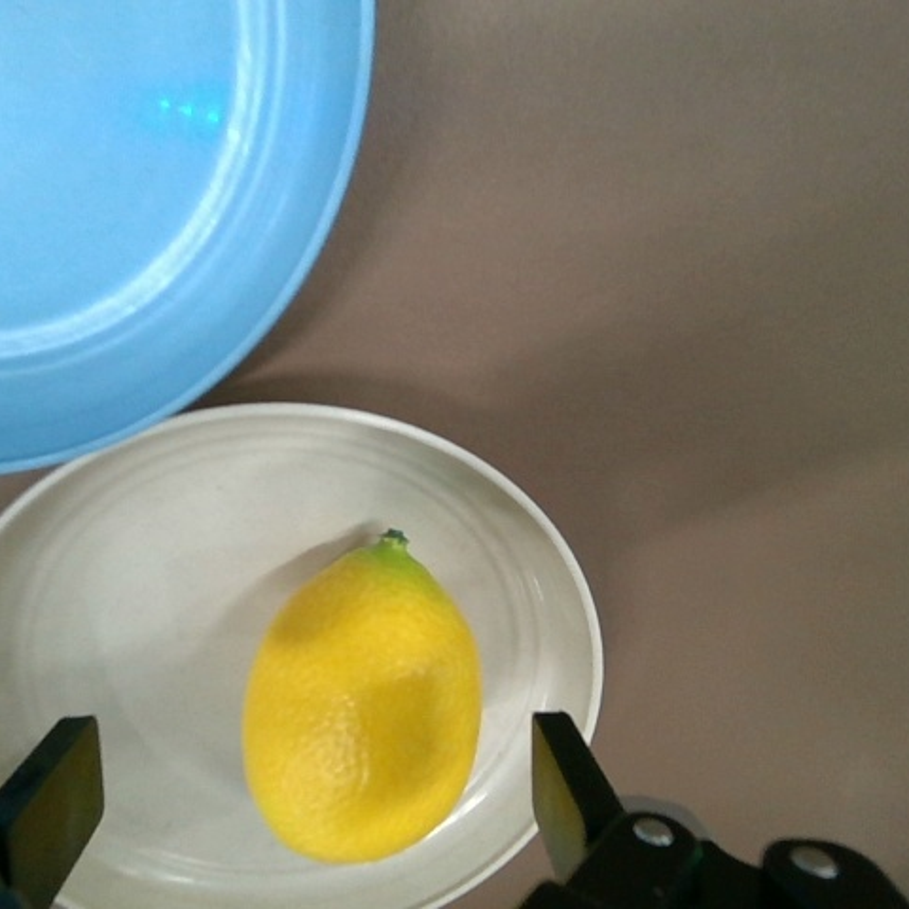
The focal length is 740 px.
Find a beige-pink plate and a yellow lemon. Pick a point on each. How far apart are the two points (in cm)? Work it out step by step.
Beige-pink plate: pixel (2, 588), depth ≈ 20.5 cm
Yellow lemon: pixel (366, 705), depth ≈ 18.7 cm
Offset across the image ≈ 10.6 cm
Depth offset = 20.5 − 18.7 = 1.8 cm
Straight-line distance = √(offset across the image² + depth offset²) = √(10.6² + 1.8²) = 10.8 cm
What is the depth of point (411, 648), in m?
0.193
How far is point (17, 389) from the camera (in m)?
0.181
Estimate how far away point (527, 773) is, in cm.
25.2
